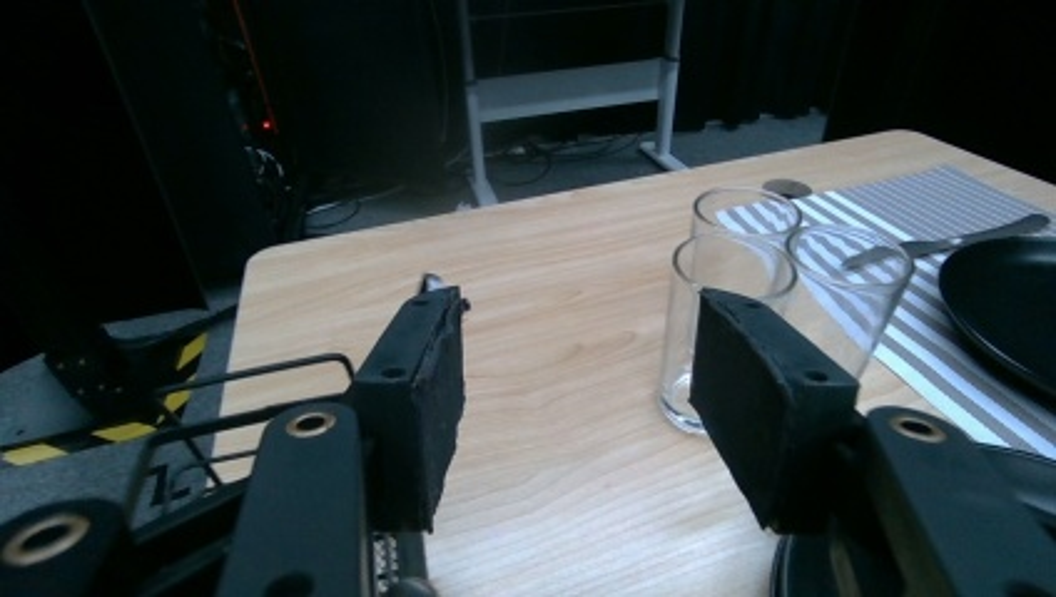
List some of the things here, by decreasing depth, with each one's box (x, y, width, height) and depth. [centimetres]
1. white metal stand: [458, 0, 227, 206], 199.7 cm
2. silver fork: [844, 214, 207, 55], 49.2 cm
3. black plate: [939, 239, 117, 159], 40.8 cm
4. striped placemat: [797, 167, 259, 291], 38.3 cm
5. clear drinking glass: [692, 187, 110, 54], 34.9 cm
6. clear drinking glass: [660, 229, 137, 206], 30.4 cm
7. clear drinking glass: [785, 224, 129, 152], 27.6 cm

